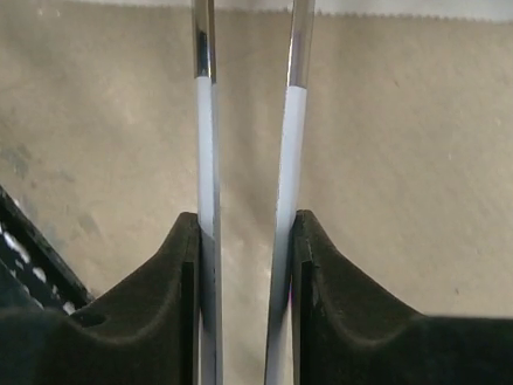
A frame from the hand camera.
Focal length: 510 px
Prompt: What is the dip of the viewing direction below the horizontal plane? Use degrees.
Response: 75

